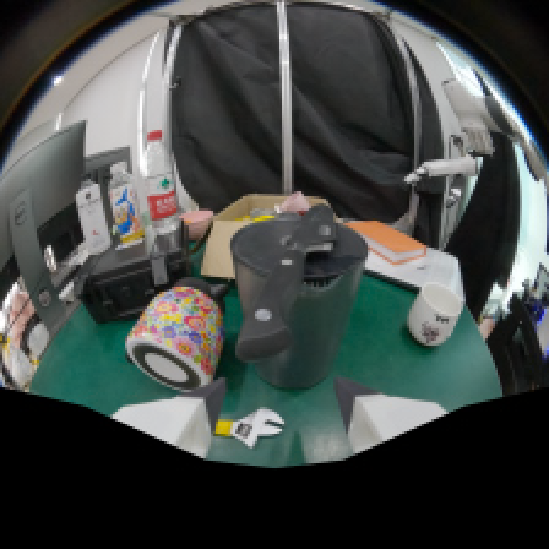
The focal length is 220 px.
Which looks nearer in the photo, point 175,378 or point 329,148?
point 175,378

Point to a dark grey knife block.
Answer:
[295, 307]

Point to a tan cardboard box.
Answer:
[238, 226]

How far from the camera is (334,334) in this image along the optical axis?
20.2 centimetres

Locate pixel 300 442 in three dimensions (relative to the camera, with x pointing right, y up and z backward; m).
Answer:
(0.030, -0.193, -0.191)

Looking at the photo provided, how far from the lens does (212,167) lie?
767mm

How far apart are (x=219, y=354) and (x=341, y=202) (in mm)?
675

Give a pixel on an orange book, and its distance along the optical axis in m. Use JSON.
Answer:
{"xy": [390, 241], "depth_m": 0.529}

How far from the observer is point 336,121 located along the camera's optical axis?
629 mm

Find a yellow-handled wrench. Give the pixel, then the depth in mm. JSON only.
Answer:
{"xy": [251, 427], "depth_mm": 199}

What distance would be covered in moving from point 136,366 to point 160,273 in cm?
16.3

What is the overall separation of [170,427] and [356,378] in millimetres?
268

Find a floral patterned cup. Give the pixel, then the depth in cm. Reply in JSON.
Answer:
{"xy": [177, 334], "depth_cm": 20.0}

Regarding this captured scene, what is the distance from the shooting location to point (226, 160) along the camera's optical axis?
0.737m

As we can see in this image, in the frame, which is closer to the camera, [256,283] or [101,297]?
[256,283]

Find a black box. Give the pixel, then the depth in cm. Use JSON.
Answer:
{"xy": [123, 285], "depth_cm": 32.0}

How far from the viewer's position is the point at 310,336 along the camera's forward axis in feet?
0.615

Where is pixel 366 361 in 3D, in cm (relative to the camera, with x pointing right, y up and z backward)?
(13.9, -12.9, -28.5)

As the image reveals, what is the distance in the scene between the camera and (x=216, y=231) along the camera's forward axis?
0.440m

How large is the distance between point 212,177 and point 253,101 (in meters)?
0.365

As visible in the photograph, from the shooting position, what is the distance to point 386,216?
0.712 meters

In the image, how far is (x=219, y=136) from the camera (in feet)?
2.244

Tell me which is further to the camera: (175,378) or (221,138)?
(221,138)
